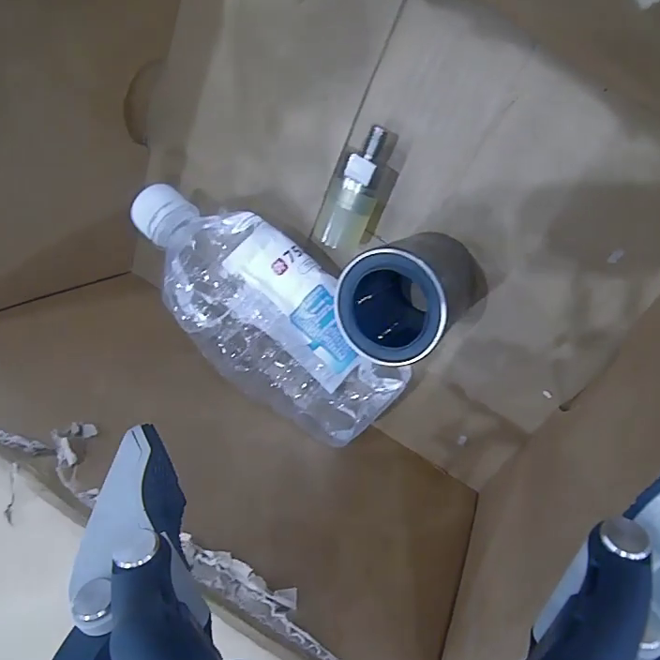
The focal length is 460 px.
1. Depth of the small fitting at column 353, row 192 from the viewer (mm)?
Estimated at 243 millimeters.
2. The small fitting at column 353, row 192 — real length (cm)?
I'd say 7.3 centimeters.
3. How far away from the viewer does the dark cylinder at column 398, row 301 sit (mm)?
Roughly 235 millimeters.
